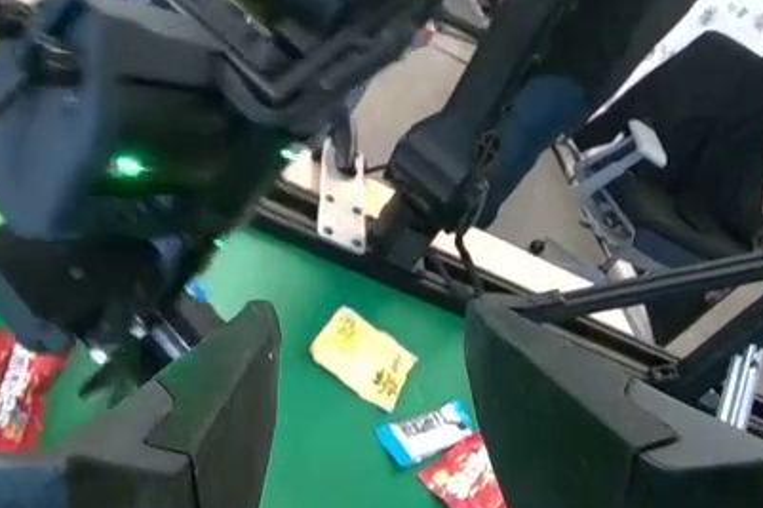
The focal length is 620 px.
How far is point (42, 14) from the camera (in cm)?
17.9
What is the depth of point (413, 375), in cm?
51.3
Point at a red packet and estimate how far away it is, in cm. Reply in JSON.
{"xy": [461, 478], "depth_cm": 44.1}
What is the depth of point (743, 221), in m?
2.12
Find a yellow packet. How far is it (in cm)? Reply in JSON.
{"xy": [360, 352], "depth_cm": 49.7}
